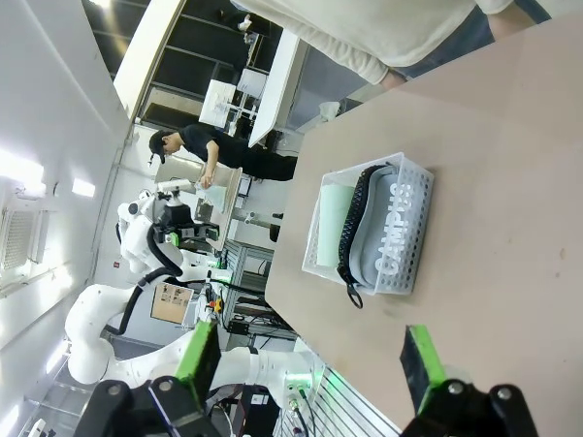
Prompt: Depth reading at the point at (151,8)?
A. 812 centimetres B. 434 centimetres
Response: B

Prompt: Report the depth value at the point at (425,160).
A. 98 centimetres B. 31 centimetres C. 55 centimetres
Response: C

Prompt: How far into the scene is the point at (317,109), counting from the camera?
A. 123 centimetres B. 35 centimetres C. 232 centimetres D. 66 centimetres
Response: C

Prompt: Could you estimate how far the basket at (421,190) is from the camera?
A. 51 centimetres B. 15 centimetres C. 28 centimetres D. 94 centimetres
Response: A

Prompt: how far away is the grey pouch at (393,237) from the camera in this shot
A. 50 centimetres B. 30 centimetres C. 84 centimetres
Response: A

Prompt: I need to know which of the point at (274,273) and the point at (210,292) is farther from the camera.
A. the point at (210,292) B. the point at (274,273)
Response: A

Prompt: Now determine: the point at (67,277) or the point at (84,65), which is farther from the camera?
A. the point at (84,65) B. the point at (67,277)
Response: B

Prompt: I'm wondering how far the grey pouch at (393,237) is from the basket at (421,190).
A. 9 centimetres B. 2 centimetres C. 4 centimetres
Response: A

